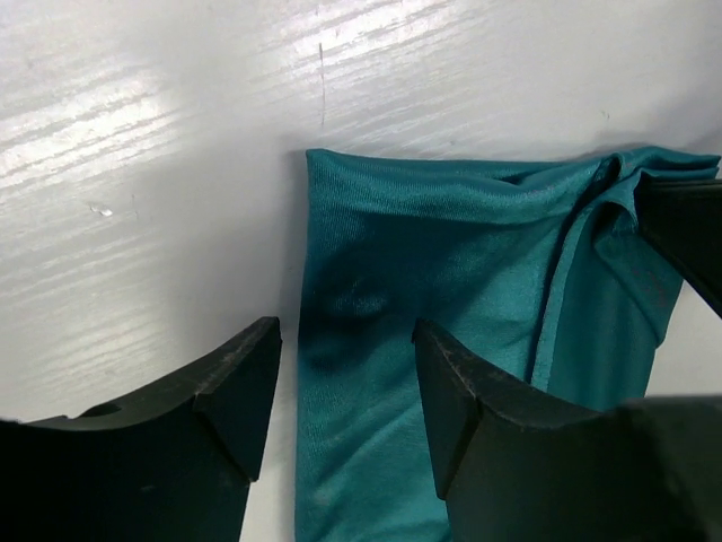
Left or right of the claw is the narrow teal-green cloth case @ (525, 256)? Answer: right
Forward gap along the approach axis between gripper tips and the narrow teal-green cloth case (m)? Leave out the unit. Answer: 0.031
